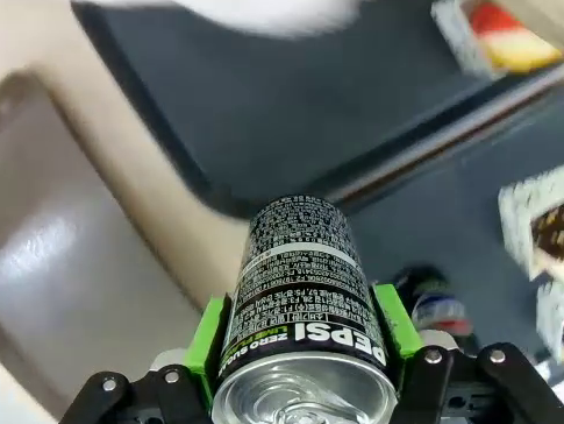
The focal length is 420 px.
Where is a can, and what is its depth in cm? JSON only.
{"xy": [304, 383], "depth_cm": 9.5}
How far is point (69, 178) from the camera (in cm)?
31.9
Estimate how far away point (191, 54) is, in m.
0.28
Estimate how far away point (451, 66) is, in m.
0.27
